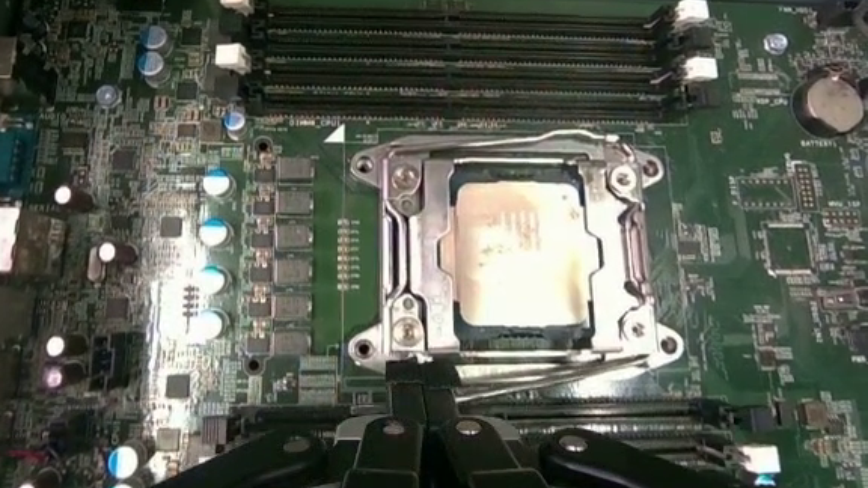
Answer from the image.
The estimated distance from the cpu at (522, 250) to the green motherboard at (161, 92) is 0.125 m.
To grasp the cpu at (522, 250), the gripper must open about 0.046 m.
